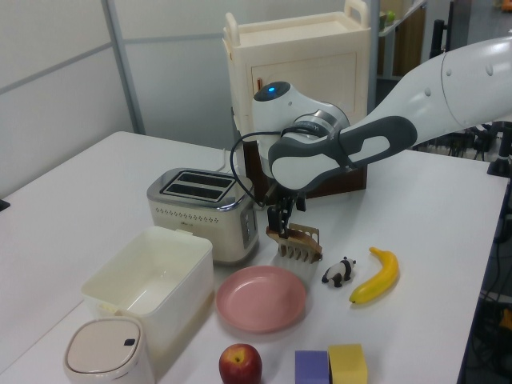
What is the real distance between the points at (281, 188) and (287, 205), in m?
0.06
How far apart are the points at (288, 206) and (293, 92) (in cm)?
26.6
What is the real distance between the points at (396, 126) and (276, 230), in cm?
40.8
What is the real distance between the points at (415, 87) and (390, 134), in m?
0.07
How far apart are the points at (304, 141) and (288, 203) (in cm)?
26.0
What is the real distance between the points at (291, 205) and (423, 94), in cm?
41.7
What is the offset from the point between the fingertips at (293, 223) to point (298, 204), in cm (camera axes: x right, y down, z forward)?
1.2, -4.3, 1.7
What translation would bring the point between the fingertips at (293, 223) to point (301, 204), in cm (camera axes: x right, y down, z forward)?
1.9, -4.3, 1.2
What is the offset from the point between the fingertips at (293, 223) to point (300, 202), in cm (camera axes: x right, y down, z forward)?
1.7, -4.8, 0.7
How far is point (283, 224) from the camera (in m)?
1.03
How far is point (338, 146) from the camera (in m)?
0.73
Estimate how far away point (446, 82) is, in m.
0.65
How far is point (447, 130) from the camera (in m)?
0.69
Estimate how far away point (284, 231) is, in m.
1.05
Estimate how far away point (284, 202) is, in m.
1.01
